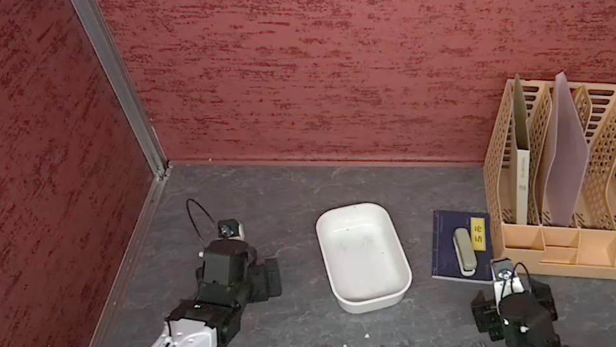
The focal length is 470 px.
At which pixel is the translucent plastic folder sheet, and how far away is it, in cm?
(566, 171), 101.2 cm
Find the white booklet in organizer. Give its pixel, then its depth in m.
(524, 156), 0.856 m
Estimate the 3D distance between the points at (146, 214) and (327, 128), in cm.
50.5
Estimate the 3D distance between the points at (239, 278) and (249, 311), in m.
0.29
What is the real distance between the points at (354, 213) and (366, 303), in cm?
22.8
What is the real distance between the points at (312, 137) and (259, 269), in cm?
49.0
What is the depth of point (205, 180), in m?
1.19
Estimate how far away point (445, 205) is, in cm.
116.0
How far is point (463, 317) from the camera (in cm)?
96.2
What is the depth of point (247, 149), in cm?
123.8
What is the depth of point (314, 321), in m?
0.96
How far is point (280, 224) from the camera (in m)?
1.12
